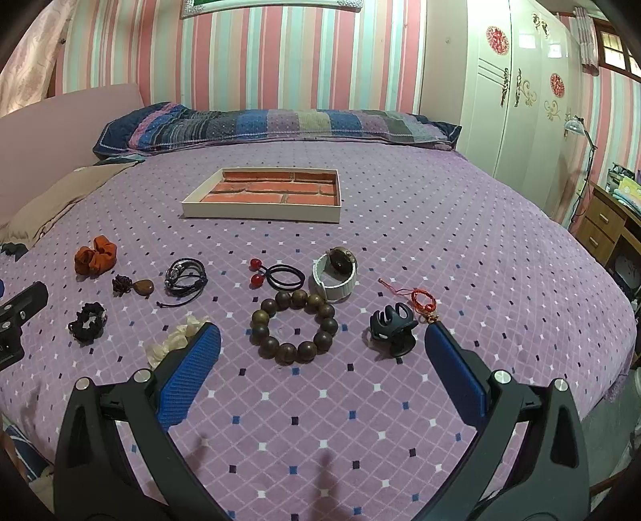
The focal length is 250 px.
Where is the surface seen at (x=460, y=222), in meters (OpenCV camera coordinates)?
(0.328, -0.076, 0.508)

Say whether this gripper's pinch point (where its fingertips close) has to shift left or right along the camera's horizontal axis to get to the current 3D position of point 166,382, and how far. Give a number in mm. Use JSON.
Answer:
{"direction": "left", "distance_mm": 52}

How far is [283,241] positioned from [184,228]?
21.0 cm

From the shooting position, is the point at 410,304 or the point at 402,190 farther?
the point at 402,190

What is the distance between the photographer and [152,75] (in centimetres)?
122.3

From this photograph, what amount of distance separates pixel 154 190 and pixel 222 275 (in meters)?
0.513

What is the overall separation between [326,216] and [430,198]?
32.9 centimetres

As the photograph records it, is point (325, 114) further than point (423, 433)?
Yes

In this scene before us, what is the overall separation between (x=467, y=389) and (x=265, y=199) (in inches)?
21.08

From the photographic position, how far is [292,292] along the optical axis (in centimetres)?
31.1

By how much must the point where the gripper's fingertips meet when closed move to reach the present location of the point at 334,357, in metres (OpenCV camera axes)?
(0.014, 0.067, 0.107)

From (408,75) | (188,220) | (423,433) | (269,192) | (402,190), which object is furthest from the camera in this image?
(408,75)

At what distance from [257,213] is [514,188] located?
6.435 feet

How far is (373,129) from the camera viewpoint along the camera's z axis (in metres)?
1.190

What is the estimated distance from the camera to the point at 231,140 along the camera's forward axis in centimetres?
109.2

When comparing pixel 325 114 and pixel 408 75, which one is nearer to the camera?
pixel 325 114

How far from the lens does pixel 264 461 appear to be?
15.2cm

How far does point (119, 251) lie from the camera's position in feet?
1.159

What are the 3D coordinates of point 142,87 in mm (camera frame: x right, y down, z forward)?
(-1431, -1357, 1260)

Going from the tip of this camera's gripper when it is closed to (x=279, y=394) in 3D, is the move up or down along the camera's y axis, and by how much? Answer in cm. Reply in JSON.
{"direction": "down", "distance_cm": 9.3}

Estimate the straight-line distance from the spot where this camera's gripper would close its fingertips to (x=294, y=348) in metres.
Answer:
0.115

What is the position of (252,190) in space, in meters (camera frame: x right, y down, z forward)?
(-0.167, -0.160, 0.586)

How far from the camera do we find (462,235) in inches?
18.02

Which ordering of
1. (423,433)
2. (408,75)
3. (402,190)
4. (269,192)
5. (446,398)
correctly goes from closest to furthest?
(423,433)
(446,398)
(269,192)
(402,190)
(408,75)

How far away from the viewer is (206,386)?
7.78 inches

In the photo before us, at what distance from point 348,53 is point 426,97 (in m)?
0.683

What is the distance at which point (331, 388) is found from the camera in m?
0.209
